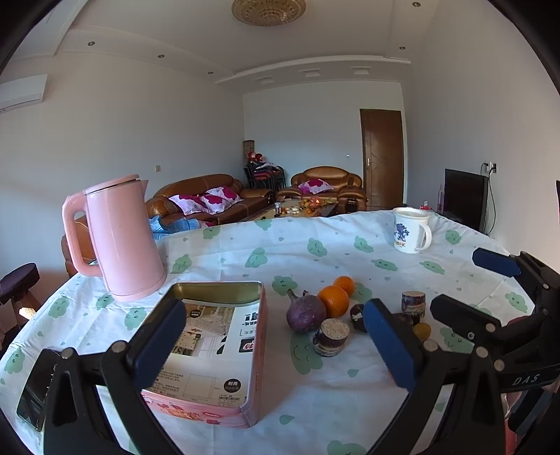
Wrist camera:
Operator: Which sits in front relative to the camera, the spot at pixel 301,253 or the spot at pixel 307,97?
Robot: The spot at pixel 301,253 is closest.
Operator: quick check: the spot at pixel 375,198 or the spot at pixel 375,393 closer to cam?
Robot: The spot at pixel 375,393, I think.
Operator: What's the depth to the spot at pixel 204,153? No need to be exact.
Robot: The depth is 3.4 meters.
Operator: What's the as-the-crow-flies distance from the spot at pixel 204,153 to the spot at pixel 307,97? No need to be exact.
Robot: Best guess: 2.4 meters.
Operator: What distance is there between the spot at pixel 226,309 and the spot at pixel 301,253? No need to be exact.
Robot: About 0.2 meters.
Operator: Please give distance of the spot at pixel 375,198 from the spot at pixel 375,393. No need to be exact.
Robot: My estimate is 4.4 meters.
